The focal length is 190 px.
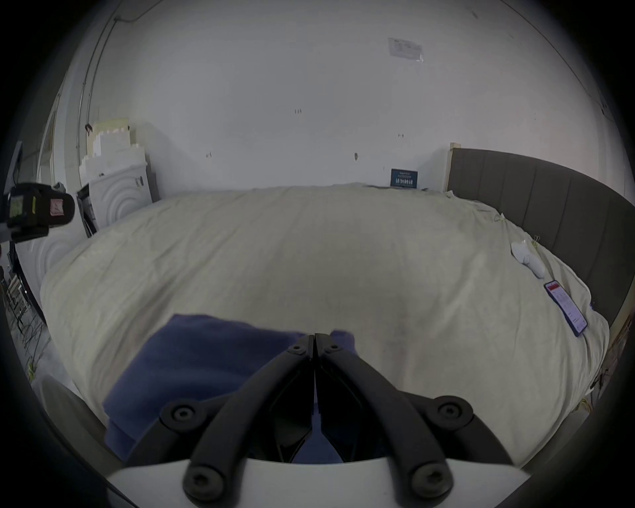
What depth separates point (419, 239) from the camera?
0.387m

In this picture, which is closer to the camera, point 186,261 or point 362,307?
point 362,307

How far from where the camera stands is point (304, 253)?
1.152 ft

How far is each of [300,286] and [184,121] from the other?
59.60 inches

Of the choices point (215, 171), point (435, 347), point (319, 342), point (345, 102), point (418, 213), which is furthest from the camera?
point (215, 171)

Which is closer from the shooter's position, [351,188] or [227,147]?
[351,188]

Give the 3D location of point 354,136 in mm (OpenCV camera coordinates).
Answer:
(211, -684, 940)

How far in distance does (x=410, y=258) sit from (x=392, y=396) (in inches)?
12.62

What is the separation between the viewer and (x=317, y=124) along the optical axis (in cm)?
92.0

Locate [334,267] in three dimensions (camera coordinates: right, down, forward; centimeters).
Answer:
(2.8, 2.2, 31.2)

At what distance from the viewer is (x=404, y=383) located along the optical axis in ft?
0.472

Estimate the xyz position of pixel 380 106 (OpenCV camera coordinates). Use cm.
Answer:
(36.0, -85.5, 82.6)

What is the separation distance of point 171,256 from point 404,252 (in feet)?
1.650

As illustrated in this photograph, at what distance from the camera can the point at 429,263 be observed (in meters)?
0.310

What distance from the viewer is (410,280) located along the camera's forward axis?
27.5 cm

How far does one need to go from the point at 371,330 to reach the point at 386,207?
18.76 inches

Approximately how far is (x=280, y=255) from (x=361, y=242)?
0.165 m

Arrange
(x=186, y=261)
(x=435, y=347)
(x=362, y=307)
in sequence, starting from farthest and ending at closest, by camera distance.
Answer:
(x=186, y=261), (x=362, y=307), (x=435, y=347)

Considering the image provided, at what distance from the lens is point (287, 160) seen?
1038 millimetres

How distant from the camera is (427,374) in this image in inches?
5.81

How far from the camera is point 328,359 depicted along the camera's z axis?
77 millimetres

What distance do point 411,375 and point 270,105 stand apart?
1.299 metres

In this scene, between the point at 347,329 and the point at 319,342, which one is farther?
the point at 347,329
